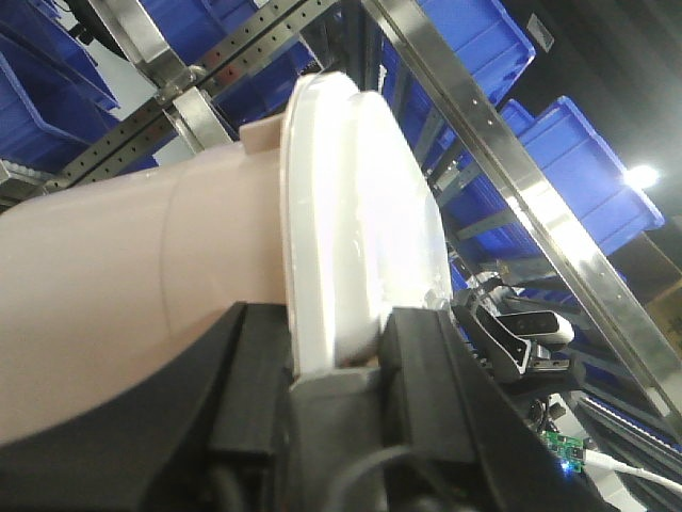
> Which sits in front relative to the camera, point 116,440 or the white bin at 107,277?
Point 116,440
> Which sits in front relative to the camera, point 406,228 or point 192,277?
Point 192,277
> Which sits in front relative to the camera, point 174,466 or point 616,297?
Point 174,466
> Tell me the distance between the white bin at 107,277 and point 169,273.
1.7 cm
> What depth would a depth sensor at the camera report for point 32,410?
12.7 cm
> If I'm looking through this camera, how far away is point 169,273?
12.4 cm
